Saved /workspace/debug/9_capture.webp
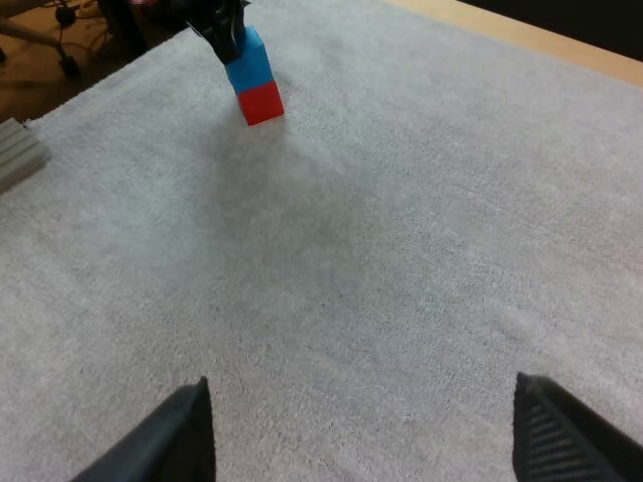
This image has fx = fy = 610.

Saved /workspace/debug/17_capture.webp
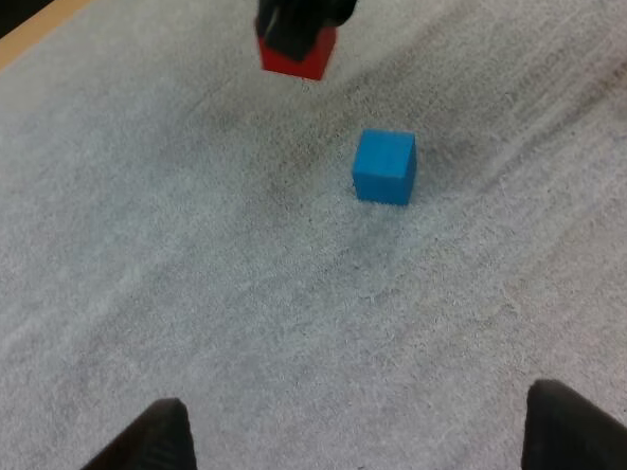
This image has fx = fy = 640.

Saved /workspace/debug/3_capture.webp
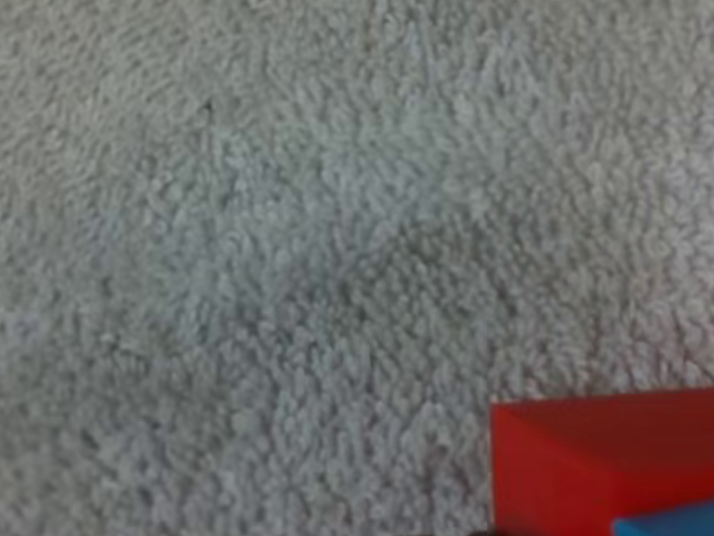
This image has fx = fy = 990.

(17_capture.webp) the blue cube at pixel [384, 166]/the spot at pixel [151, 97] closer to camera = blue cube at pixel [384, 166]
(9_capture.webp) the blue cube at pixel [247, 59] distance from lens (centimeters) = 57.1
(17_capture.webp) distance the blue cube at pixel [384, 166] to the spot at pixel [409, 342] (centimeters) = 12.4
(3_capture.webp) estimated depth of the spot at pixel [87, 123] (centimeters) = 14.2
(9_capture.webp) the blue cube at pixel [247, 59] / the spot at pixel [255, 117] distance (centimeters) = 6.3
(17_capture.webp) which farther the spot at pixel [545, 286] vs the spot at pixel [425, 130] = spot at pixel [425, 130]
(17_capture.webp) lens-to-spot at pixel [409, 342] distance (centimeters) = 44.0
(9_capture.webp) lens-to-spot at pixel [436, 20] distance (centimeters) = 69.3
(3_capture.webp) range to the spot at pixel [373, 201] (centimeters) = 13.7
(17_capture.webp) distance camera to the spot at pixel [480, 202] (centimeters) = 48.2
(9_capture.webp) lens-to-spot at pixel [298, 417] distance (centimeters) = 41.4
